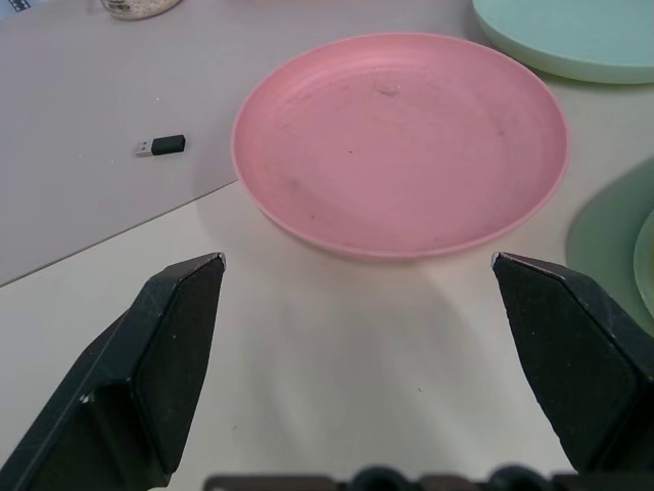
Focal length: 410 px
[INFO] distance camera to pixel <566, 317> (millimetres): 75
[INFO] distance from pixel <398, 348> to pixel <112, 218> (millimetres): 199
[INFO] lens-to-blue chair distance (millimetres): Not in view.
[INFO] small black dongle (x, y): <165, 145>
